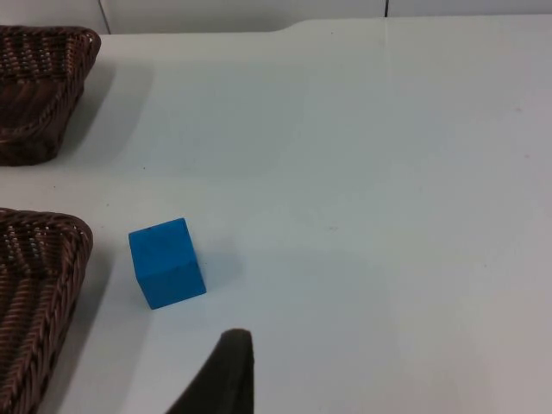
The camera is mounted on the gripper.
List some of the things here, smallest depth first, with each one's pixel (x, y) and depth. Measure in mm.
- blue cube: [166, 266], 416 mm
- brown wicker basket: [44, 257], 451 mm
- brown wicker basket: [43, 71], 644 mm

